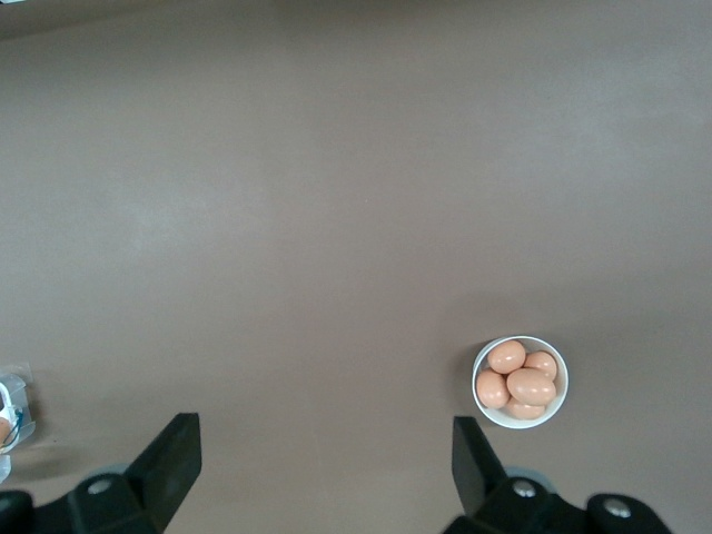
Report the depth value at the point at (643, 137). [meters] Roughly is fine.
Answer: about 0.54 meters
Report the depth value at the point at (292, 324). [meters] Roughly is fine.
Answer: about 0.57 meters
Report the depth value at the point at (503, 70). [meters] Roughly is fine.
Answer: about 0.54 meters
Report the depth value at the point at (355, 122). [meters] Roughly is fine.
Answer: about 0.55 meters
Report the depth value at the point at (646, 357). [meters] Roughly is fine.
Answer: about 0.56 meters
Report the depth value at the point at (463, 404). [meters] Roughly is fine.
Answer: about 0.58 meters
